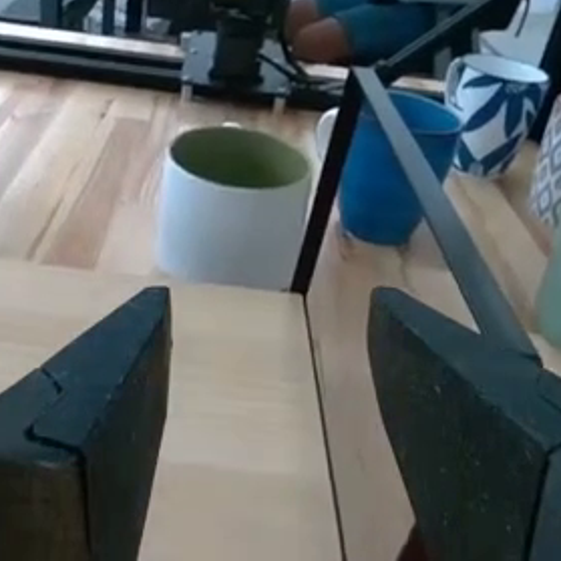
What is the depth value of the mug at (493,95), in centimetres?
60.5
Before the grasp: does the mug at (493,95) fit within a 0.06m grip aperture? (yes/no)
no
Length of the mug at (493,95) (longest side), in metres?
0.113
